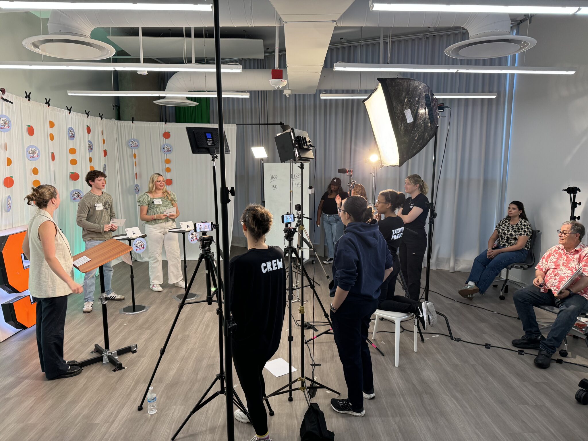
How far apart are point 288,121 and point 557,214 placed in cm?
425

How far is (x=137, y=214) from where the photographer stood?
244 inches

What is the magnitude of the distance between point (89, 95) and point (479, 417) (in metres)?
5.86

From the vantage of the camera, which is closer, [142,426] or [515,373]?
[142,426]

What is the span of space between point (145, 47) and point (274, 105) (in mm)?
2235

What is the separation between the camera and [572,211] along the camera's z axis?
3.75 m

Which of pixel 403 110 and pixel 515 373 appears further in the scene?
pixel 515 373

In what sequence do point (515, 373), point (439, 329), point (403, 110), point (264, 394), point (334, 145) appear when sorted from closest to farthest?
1. point (403, 110)
2. point (264, 394)
3. point (515, 373)
4. point (439, 329)
5. point (334, 145)

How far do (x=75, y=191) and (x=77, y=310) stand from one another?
1.68m

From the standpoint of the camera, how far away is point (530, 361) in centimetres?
300

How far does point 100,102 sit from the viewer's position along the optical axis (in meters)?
5.94

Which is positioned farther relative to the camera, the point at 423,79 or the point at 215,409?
the point at 423,79

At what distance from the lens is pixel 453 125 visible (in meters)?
5.52

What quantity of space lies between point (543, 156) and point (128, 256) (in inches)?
187

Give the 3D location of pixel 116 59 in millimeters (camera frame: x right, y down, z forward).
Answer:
(-3171, -2864, 6598)

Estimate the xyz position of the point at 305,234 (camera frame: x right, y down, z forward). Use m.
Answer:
(0.14, 0.16, 4.46)

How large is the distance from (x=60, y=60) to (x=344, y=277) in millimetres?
4408

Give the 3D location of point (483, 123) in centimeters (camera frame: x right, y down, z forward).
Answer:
(276, -141, 540)

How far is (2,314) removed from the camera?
131 inches

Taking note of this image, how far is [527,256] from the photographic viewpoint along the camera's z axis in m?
4.46

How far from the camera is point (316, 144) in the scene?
647 centimetres

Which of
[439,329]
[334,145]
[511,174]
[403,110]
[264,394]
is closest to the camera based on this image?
[403,110]

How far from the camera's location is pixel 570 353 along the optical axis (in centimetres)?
317
